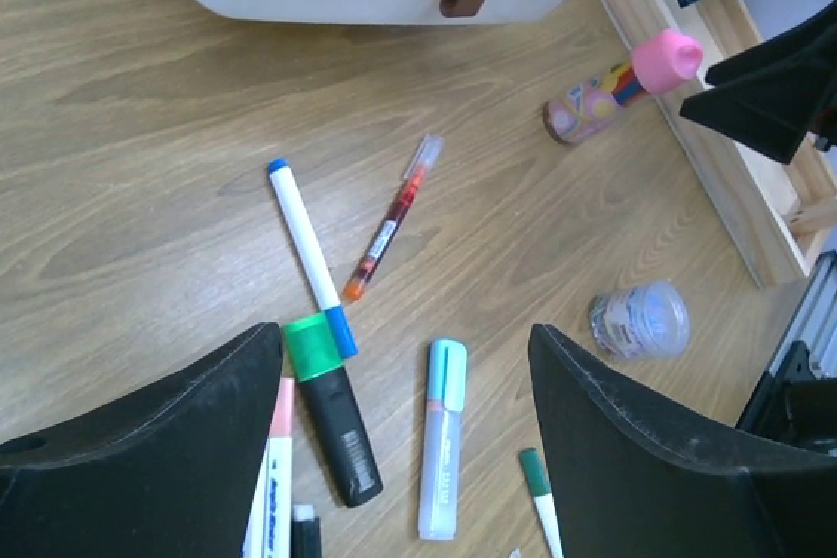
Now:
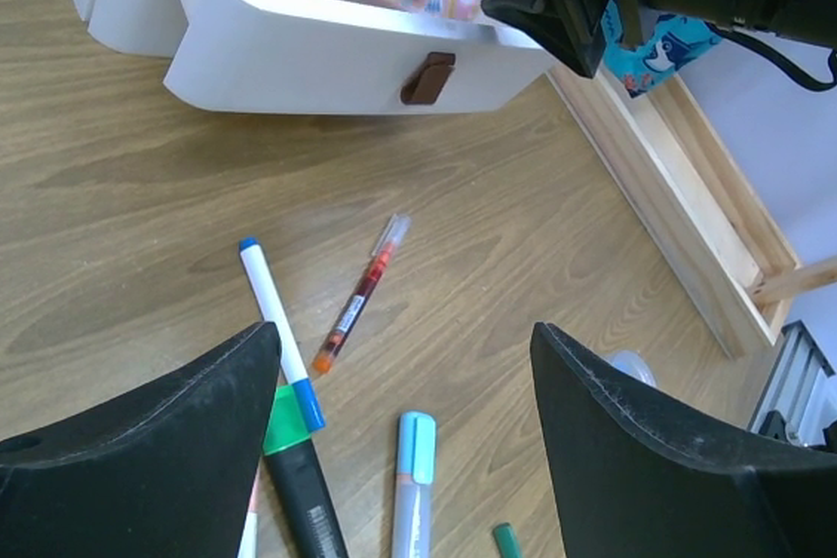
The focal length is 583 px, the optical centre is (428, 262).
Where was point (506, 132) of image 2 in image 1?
[545, 45]
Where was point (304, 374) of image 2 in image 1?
[337, 301]
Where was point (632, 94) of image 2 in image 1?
[682, 3]
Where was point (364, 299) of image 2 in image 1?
[396, 224]
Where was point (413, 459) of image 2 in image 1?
[443, 386]
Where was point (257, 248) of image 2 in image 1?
[287, 170]
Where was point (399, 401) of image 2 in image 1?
[431, 328]
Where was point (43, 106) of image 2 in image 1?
[57, 12]
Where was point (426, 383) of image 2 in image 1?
[457, 310]
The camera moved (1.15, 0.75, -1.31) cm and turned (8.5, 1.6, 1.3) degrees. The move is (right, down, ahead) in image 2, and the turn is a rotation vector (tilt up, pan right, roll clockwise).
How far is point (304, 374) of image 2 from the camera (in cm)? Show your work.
Same point in image 1: (337, 301)
Lens distortion: small
Corrected for the turn = (337, 301) rotated by (-8.5, -1.6, -1.3) degrees = (320, 392)
Shift in y = 392 - 374 = 18 px
Pixels from centre = 392 - 262 = 130 px
Depth = (focal length · move down - pixels from centre · move ahead) / shift = (583 · 0.75 - 130 · (-1.31)) / 18 = (437.25 - (-170.3)) / 18 = 607.55 / 18 = 33.8 cm
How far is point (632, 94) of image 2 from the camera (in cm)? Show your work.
Same point in image 1: (682, 3)
Lens distortion: small
Corrected for the turn = (682, 3) rotated by (-8.5, -1.6, -1.3) degrees = (646, 98)
Shift in x = 646 - 632 = 14 px
Pixels from centre = 646 - 428 = 218 px
Depth = (focal length · move right - pixels from centre · move ahead) / shift = (583 · 1.15 - 218 · (-1.31)) / 14 = (670.45 - (-285.58)) / 14 = 956.03 / 14 = 68.3 cm
